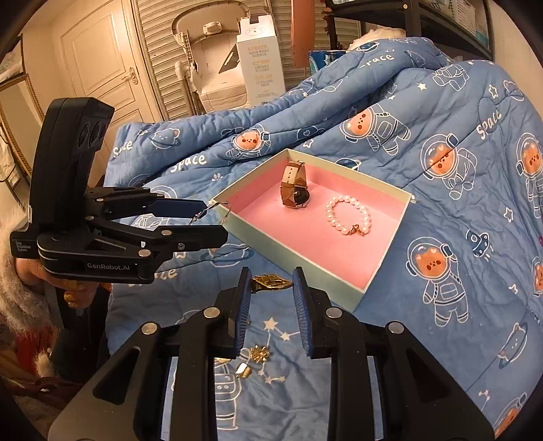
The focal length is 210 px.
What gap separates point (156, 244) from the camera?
11.4cm

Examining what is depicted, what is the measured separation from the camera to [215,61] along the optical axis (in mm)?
1023

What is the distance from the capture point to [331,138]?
32.1cm

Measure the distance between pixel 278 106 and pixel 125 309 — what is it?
429mm

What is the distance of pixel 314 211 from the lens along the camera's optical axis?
0.911ft

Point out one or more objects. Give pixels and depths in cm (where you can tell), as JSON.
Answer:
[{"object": "small gold ornament", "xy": [271, 282], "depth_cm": 13.1}, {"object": "flower-shaped charm", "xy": [259, 353], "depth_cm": 16.2}, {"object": "louvred door", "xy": [159, 51]}, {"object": "fluffy sleeve", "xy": [10, 299]}]

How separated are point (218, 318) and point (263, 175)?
248mm

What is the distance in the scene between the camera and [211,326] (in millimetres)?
71

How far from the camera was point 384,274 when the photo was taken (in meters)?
0.197

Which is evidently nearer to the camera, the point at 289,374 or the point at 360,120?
the point at 289,374

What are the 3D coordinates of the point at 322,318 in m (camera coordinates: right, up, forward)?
(0.021, -0.041, 0.077)

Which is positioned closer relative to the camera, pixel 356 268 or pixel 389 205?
pixel 356 268

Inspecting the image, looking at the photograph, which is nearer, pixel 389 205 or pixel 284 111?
pixel 389 205

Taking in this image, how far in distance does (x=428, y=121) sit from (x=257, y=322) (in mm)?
349

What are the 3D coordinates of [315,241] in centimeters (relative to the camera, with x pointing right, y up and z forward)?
(5.3, -2.7, 24.5)

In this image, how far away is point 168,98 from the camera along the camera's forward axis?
1.146 metres

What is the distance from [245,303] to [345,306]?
0.121 m

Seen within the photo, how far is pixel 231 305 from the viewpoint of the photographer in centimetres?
8.5
